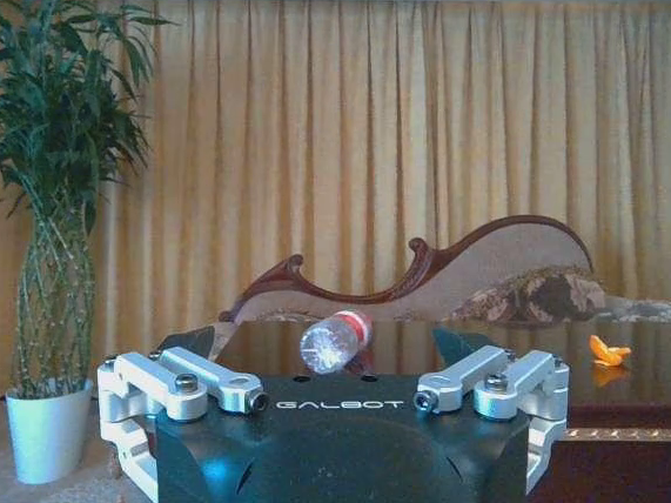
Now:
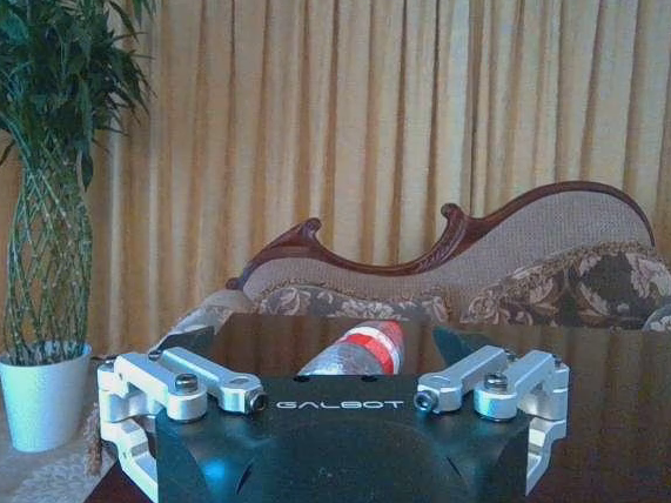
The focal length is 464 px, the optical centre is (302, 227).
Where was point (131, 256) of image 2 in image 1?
[125, 297]
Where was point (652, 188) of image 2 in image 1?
[591, 220]
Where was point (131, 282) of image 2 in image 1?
[125, 322]
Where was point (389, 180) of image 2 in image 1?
[363, 219]
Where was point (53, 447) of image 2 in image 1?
[57, 478]
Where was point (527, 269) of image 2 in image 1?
[484, 292]
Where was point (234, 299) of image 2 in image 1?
[227, 329]
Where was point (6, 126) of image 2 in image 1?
[19, 179]
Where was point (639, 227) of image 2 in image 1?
[578, 253]
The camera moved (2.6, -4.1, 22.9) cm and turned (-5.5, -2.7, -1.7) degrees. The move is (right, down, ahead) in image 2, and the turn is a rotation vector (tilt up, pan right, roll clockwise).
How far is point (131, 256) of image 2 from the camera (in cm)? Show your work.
Match in image 1: (125, 297)
Lens distortion: small
Without the rotation = (125, 297) rotated by (5.5, 2.7, 1.7) degrees = (150, 246)
Disparity in x = 150 - 131 = 19 px
Pixels from centre = 150 - 302 = -152 px
Depth = (focal length · move right - pixels from centre · move ahead) / disparity = (464 · 2.6 - (-152) · 22.9) / 19 = (1206.4 - (-3480.8)) / 19 = 4687.2 / 19 = 246.7 cm
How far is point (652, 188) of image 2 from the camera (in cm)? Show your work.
Match in image 1: (591, 220)
Lens distortion: small
Without the rotation = (591, 220) rotated by (5.5, 2.7, 1.7) degrees = (625, 184)
Disparity in x = 625 - 652 = -27 px
Pixels from centre = 625 - 302 = 323 px
Depth = (focal length · move right - pixels from centre · move ahead) / disparity = (464 · 2.6 - 323 · 22.9) / (-27) = (1206.4 - 7396.7) / (-27) = -6190.3 / (-27) = 229.3 cm
